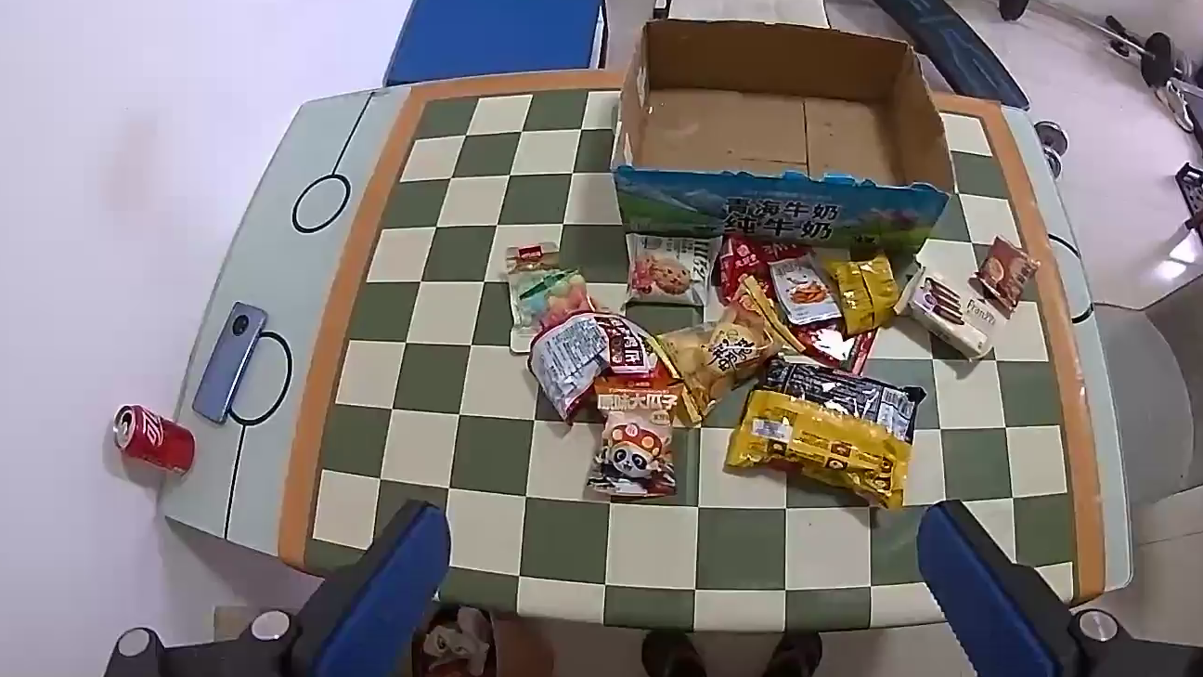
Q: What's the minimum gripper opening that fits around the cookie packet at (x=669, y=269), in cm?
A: 8.5 centimeters
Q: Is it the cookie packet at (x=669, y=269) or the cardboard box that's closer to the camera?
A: The cookie packet
